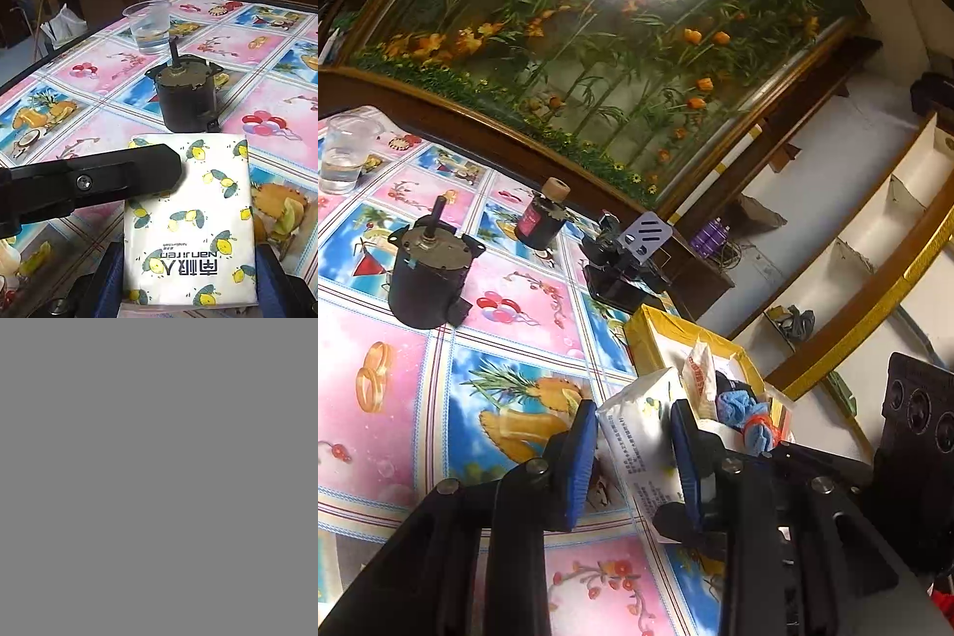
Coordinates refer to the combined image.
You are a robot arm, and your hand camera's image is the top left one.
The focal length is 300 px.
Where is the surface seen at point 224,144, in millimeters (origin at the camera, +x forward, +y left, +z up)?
(123, -27, 6)

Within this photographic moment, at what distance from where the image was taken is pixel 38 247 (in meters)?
0.242

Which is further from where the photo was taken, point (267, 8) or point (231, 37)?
point (267, 8)

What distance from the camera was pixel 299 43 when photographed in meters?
0.421

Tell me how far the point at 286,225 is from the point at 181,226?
0.136 meters

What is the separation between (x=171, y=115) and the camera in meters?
0.297

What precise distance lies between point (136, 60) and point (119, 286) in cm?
41.6

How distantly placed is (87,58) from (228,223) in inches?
17.63

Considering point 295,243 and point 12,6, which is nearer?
point 295,243

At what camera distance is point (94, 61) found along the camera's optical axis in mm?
479

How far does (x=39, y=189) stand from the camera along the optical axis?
0.085 metres

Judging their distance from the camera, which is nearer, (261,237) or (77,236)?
(261,237)

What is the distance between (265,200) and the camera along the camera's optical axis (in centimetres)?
23.1

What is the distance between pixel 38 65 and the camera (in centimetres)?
51.6

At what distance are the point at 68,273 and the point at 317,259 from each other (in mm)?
189

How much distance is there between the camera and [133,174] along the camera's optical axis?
111 mm

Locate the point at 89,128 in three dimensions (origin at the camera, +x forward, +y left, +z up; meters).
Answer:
(0.352, 0.084, 0.037)
